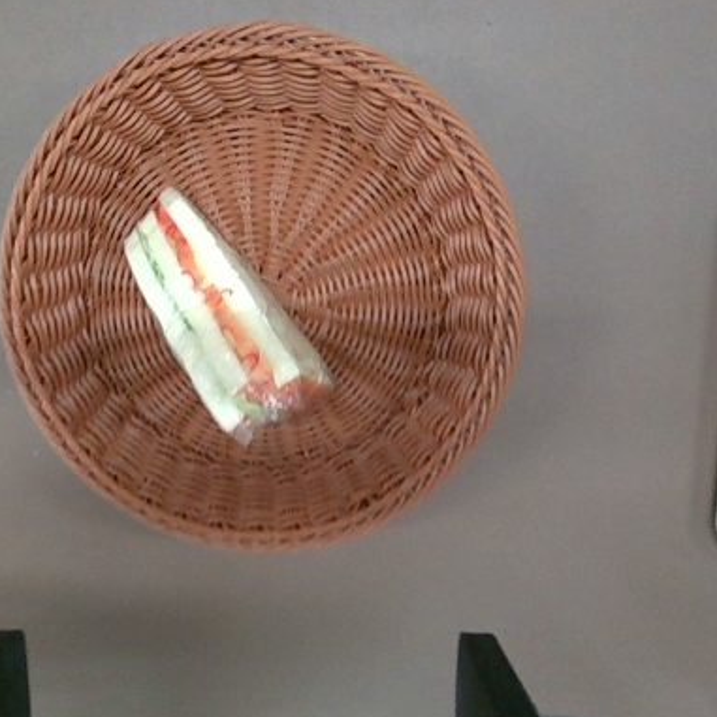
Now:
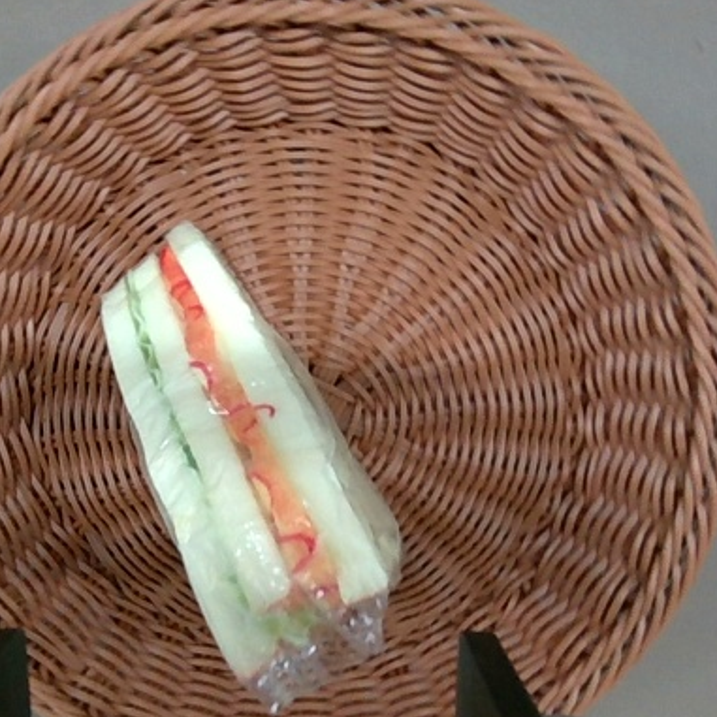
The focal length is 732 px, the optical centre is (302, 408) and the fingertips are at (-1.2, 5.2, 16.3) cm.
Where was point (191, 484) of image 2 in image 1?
[190, 338]
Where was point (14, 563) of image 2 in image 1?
[92, 418]
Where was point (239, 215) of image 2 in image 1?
[202, 177]
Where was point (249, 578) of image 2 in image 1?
[226, 380]
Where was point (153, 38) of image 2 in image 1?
[134, 79]
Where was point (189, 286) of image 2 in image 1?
[175, 227]
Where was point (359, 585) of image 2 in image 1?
[284, 375]
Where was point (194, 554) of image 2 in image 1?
[196, 373]
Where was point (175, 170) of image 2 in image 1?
[158, 153]
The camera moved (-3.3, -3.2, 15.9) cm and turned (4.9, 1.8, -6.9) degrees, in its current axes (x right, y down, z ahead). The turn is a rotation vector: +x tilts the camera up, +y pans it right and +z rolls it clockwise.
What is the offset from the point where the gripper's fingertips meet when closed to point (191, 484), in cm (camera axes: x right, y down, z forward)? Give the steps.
In image 1: (190, 338)
Lens distortion: small
Corrected for the turn = (190, 338) rotated by (-4.9, -1.8, 6.9) degrees = (173, 386)
Disparity in y = 386 − 484 = -98 px
Pixels from centre = 386 − 408 = -22 px
Depth = (focal length × move down − pixels from centre × move ahead) / disparity = (732 × (-3.2) − (-22) × 15.9) / (-98) = (-2342.4 − (-349.8)) / (-98) = -1992.6 / (-98) = 20.3 cm
Right of the camera = (x − centre x) × depth / focal length = (191 − 302) × 20.3 / 732 = -3.1 cm
Down from the camera = (y − centre y) × depth / focal length = (484 − 408) × 20.3 / 732 = 2.1 cm
From the fingertips = (right, down, depth) − fingertips = (-3.1, 2.1, 20.3) − (-1.2, 5.2, 16.3) = (-1.9, -3.1, 4.0) cm
Between the fingers? no
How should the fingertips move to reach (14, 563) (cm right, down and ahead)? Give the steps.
In image 1: (92, 418)
Lens distortion: small
Corrected for the turn = (92, 418) rotated by (-4.9, -1.8, 6.9) degrees = (63, 454)
Disparity in y = 454 − 563 = -109 px
Pixels from centre = 454 − 408 = 46 px
Depth = (focal length × move down − pixels from centre × move ahead) / disparity = (732 × (-3.2) − 46 × 15.9) / (-109) = (-2342.4 − 731.4) / (-109) = -3073.8 / (-109) = 28.2 cm
Right of the camera = (x − centre x) × depth / focal length = (14 − 302) × 28.2 / 732 = -11.1 cm
Down from the camera = (y − centre y) × depth / focal length = (563 − 408) × 28.2 / 732 = 6.0 cm
From the fingertips = (right, down, depth) − fingertips = (-11.1, 6.0, 28.2) − (-1.2, 5.2, 16.3) = (-9.9, 0.8, 11.9) cm
Between the fingers? no
